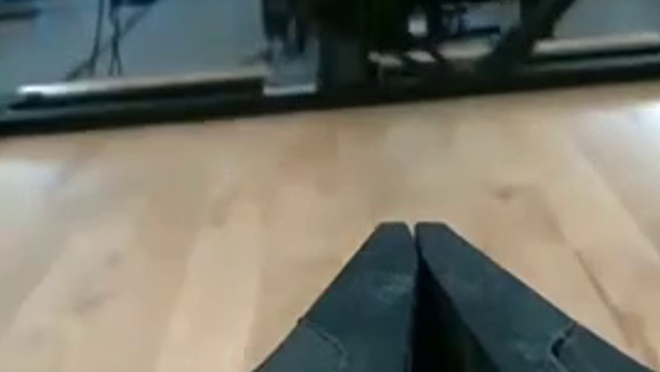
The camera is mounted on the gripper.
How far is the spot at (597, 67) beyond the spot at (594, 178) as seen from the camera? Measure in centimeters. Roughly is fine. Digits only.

19

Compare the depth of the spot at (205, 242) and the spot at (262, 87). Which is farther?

spot at (262, 87)

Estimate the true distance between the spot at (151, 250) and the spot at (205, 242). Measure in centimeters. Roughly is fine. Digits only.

4

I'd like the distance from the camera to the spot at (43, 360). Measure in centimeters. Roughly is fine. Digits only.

44

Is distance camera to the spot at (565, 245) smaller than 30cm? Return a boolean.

false

